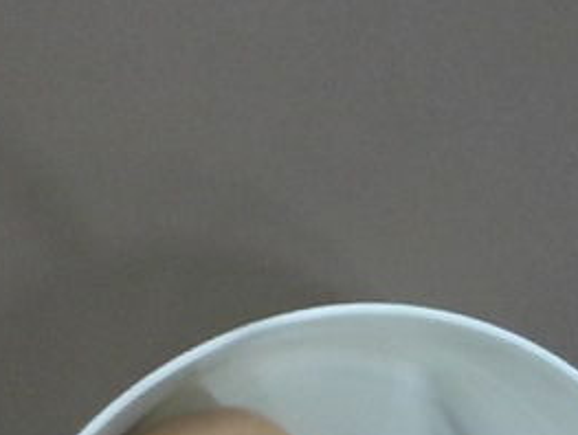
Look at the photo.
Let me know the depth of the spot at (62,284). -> 20.0 centimeters
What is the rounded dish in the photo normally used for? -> Holding food
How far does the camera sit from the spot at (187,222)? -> 20.3 centimeters
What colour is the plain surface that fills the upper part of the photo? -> Greyish brown
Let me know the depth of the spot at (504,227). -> 21.1 centimeters
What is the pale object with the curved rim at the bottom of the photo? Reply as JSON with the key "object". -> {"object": "bowl"}
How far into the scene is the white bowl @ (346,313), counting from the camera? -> 15.7 centimeters
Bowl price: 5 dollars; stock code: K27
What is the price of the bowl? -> 5 dollars
